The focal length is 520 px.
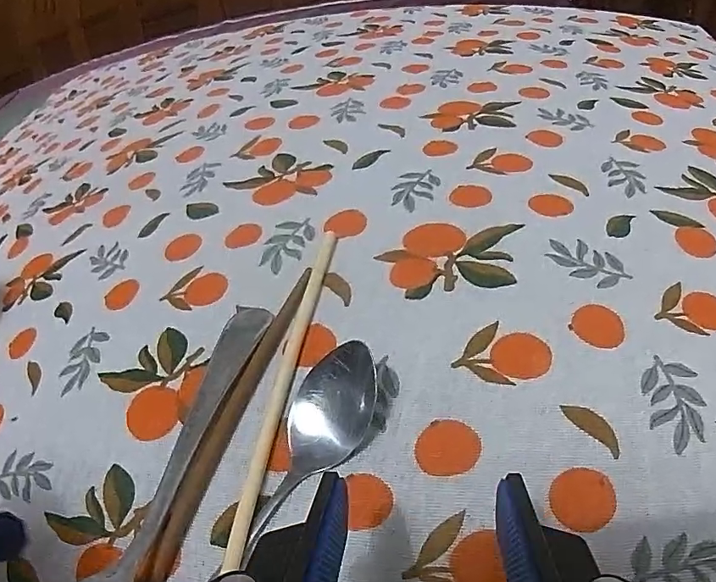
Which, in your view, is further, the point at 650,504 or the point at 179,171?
the point at 179,171

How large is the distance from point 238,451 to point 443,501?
0.236ft

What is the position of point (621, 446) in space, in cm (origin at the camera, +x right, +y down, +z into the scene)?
(8.3, 4.8, 14.4)

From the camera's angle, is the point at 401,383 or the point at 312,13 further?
the point at 312,13

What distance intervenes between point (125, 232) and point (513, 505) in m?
0.269

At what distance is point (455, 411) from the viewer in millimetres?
166

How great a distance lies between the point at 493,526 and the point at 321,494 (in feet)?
0.194

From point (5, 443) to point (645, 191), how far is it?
1.094ft

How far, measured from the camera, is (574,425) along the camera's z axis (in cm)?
15.3

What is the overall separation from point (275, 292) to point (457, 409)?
0.097 meters

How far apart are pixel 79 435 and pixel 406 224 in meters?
0.172

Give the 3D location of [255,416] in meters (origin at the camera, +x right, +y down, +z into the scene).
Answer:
(-0.037, 0.043, 0.179)

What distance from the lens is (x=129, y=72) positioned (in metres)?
0.587

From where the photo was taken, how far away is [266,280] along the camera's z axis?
0.756 ft

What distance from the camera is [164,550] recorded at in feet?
0.484

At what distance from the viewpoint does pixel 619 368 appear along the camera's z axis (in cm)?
16.4

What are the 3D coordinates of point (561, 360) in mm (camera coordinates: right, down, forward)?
(71, 23, 172)

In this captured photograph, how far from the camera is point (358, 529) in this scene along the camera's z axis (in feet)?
0.470

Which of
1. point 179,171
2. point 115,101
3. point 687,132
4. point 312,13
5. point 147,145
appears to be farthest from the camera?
point 312,13

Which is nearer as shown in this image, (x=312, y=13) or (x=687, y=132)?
(x=687, y=132)

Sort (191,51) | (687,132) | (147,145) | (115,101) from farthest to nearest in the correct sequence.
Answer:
(191,51) > (115,101) > (147,145) > (687,132)

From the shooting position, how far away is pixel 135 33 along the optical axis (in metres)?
1.264

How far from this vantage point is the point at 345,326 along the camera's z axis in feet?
0.662
